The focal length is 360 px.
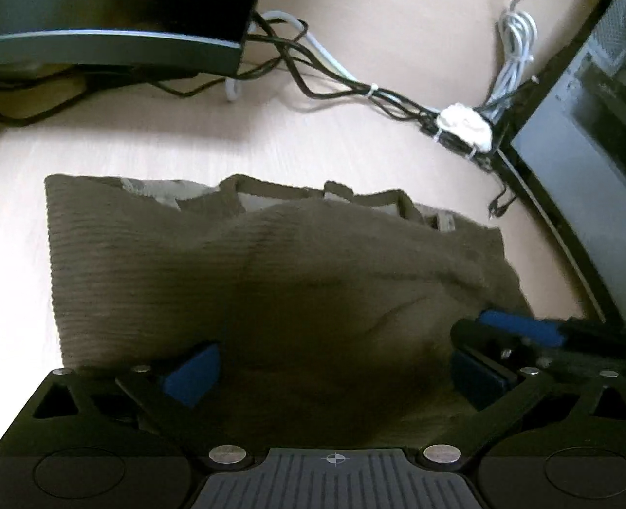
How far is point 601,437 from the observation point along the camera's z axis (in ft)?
0.157

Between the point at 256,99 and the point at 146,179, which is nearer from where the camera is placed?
the point at 146,179

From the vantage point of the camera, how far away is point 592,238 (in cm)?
30.7

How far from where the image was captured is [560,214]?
0.350m

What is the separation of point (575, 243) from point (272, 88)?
371 millimetres

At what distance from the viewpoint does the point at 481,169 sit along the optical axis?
1.350ft

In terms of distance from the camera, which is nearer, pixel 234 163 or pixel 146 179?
pixel 146 179

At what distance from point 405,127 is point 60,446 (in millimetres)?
423

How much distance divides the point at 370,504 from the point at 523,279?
323 mm

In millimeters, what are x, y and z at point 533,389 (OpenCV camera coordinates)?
(55, 34, 74)

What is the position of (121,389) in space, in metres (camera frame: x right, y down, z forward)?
(-0.050, 0.034, 0.079)

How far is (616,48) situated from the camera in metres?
0.250

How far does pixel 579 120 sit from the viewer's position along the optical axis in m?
0.317

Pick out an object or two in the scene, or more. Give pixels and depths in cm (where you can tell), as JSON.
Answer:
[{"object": "light wooden desk", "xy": [382, 12], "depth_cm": 33.1}, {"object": "dark monitor", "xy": [90, 2], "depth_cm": 11.0}, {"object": "brown knitted sweater", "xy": [246, 280]}]

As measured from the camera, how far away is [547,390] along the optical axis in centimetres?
7.2

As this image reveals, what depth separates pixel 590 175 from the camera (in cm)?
30.9

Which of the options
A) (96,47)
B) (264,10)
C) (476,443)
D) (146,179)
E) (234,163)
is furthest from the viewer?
(264,10)

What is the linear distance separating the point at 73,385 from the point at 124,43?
0.145 meters
